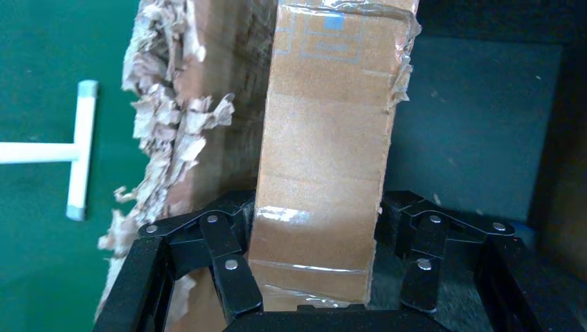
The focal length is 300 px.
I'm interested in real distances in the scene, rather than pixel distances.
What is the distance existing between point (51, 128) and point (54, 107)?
0.087 feet

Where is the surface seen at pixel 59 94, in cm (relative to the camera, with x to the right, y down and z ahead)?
(-28.4, -9.1, 36.0)

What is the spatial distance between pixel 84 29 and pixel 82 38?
0.01m

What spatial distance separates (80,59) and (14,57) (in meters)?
0.10

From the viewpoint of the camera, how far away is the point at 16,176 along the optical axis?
15.57 inches

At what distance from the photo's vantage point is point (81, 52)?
0.34 meters

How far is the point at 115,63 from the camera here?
336 mm

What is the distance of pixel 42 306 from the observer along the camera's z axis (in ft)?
1.40

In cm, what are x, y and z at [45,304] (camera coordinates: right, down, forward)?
(-35.3, 19.2, 42.4)

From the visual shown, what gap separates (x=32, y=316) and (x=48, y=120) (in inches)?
11.46

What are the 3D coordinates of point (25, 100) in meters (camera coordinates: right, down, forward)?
(-0.335, -0.086, 0.373)

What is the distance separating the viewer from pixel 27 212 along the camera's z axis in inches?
15.86

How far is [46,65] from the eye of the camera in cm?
35.8

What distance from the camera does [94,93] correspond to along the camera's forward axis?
34.6 centimetres

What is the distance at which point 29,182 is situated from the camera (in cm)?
39.3

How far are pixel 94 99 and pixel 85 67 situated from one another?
0.128 feet

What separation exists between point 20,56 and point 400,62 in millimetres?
455

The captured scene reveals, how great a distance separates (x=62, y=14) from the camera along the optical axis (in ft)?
1.12
